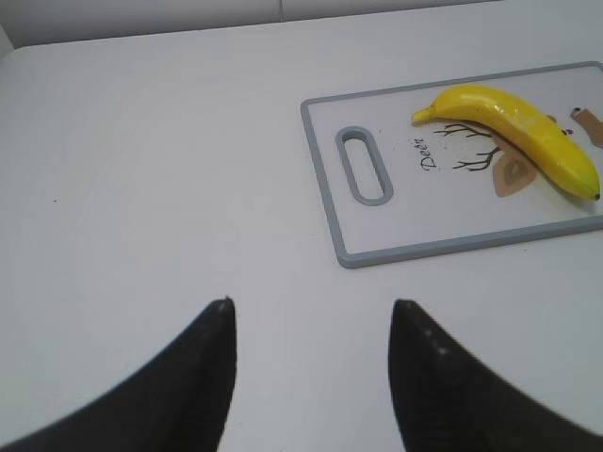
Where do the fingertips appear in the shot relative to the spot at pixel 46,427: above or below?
above
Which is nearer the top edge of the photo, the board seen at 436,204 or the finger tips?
the board seen at 436,204
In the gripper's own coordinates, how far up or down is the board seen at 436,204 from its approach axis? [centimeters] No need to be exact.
7 down
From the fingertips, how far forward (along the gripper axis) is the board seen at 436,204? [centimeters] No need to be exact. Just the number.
31
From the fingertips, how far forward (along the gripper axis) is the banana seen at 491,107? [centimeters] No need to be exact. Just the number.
38
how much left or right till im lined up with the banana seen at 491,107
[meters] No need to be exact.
0.18 to the right
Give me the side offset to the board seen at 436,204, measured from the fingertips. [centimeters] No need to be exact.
12 to the right
